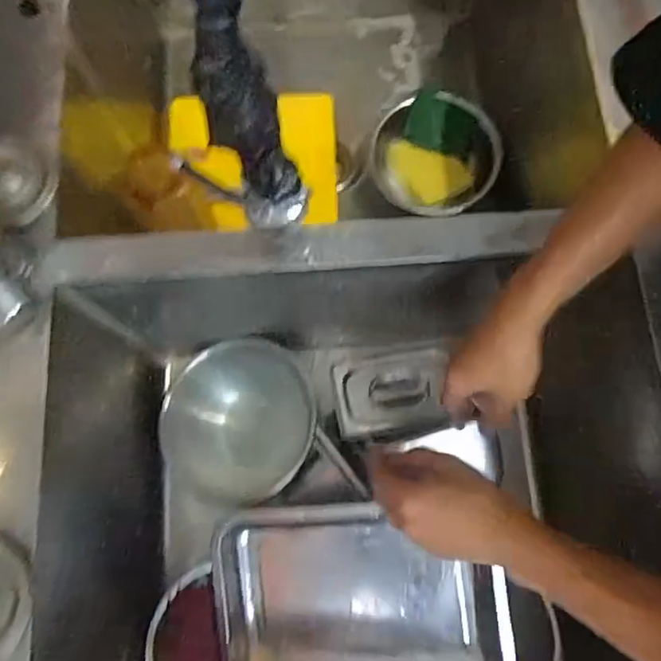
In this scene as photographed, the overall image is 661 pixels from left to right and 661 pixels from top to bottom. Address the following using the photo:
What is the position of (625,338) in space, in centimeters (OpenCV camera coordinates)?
(26.5, 0.8, 49.4)

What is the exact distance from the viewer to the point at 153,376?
737mm

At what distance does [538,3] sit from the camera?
33.56 inches

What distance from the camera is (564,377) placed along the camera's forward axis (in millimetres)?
507

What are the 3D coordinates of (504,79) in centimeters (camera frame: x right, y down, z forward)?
(28.9, -41.7, 91.5)

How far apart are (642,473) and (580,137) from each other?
65.3cm

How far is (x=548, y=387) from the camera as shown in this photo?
51.0 centimetres

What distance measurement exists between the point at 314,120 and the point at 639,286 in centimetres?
58.8

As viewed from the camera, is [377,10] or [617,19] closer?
[617,19]

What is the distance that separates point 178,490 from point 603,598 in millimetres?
464

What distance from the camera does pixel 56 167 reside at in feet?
1.56

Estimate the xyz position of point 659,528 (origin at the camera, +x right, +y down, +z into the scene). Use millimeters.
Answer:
(260, 157, 437)

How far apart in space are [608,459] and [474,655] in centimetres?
26.7

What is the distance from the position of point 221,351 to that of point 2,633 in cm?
37.0

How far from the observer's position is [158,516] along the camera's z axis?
689 millimetres

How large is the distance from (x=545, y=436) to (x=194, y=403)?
0.41 meters

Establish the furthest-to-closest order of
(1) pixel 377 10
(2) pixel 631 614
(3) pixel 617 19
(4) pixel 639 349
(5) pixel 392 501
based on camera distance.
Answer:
(1) pixel 377 10, (3) pixel 617 19, (4) pixel 639 349, (5) pixel 392 501, (2) pixel 631 614

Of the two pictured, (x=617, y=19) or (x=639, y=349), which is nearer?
(x=639, y=349)

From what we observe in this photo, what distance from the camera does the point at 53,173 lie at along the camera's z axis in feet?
1.55

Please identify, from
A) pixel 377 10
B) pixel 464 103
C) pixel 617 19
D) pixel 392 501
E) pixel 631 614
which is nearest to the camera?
pixel 631 614

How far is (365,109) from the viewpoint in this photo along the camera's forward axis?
0.88m

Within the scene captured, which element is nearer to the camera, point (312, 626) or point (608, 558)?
point (608, 558)

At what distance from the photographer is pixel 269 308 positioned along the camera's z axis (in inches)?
28.14
